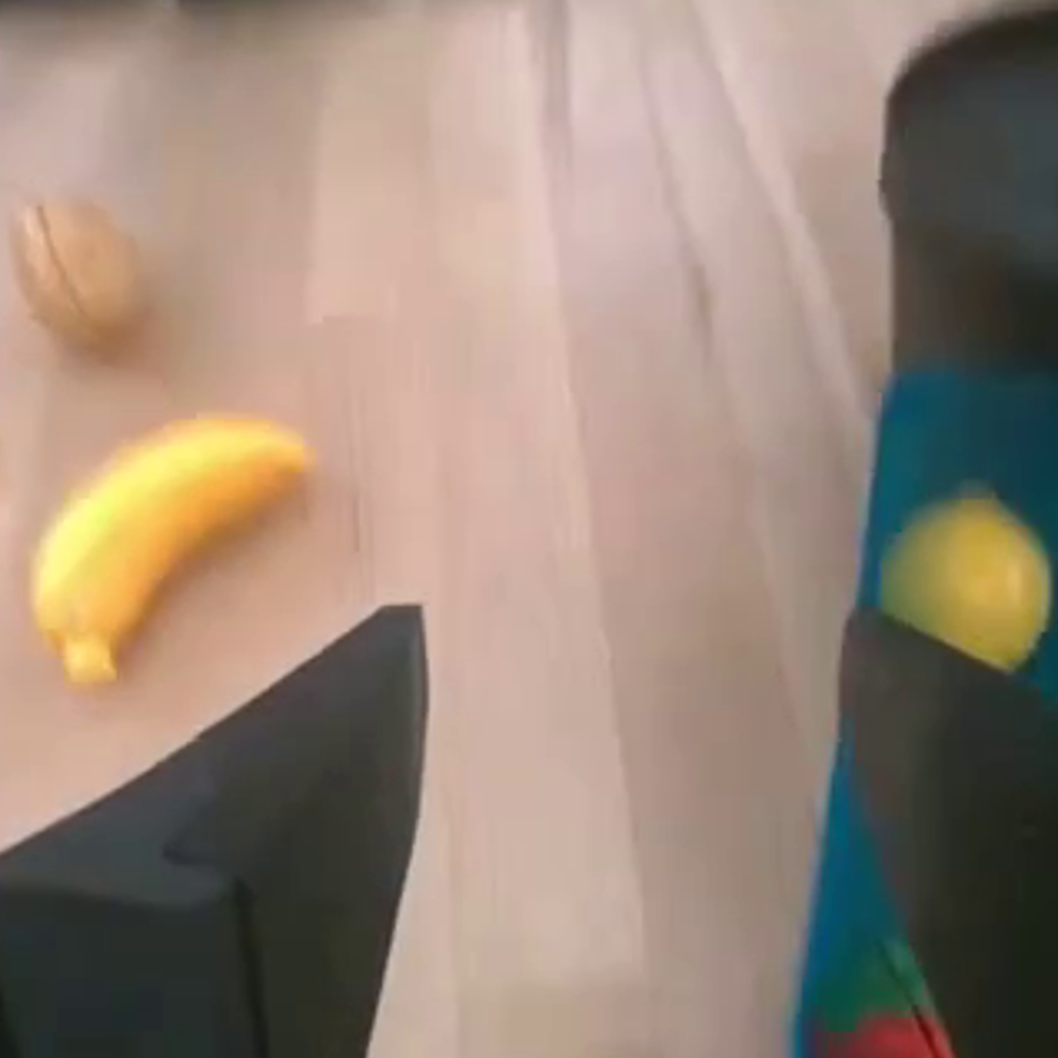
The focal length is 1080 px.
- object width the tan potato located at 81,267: 4.2 centimeters
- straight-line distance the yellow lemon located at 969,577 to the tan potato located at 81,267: 30.5 centimeters
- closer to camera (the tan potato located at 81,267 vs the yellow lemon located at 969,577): the yellow lemon
